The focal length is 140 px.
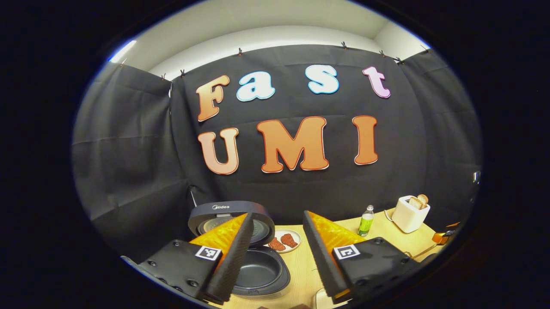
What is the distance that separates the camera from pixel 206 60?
2.522 feet

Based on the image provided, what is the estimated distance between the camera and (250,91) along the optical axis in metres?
0.712

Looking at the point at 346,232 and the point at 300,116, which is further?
the point at 300,116

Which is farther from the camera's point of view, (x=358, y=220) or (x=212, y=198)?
(x=212, y=198)

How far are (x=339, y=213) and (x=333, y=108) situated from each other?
2.185 feet

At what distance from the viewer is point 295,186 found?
72.1cm

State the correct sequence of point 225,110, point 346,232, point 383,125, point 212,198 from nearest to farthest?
point 346,232 → point 383,125 → point 225,110 → point 212,198

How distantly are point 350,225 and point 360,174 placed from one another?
1.132 feet

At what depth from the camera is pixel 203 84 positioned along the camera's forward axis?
2.485 feet

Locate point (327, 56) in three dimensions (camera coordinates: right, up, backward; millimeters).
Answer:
(322, 709, -601)

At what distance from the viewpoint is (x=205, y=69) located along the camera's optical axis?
29.38 inches

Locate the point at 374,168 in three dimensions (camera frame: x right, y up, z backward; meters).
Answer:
(0.539, -0.084, -0.610)

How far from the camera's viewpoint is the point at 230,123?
763 mm

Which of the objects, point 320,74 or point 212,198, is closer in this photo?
point 320,74

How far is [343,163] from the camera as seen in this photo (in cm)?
65.1

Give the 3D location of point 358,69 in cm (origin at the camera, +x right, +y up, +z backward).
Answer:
(50.7, 60.2, -57.1)

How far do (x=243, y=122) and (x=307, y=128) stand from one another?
0.359 m

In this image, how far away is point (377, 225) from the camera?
0.506m

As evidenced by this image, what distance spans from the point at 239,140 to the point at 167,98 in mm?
776

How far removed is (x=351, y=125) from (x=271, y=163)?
488 mm

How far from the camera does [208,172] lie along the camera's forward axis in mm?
914

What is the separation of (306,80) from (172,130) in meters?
1.015

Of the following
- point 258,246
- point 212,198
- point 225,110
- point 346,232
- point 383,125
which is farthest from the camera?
point 212,198
